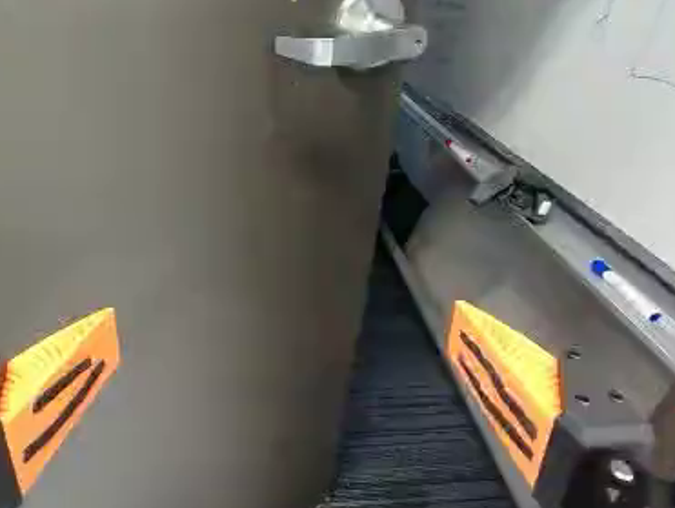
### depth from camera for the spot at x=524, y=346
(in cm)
15.9 cm or so.

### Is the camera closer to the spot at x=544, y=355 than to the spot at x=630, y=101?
yes

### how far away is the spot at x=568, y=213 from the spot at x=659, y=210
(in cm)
About 17.2 cm apart.

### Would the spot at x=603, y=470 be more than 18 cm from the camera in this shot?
no

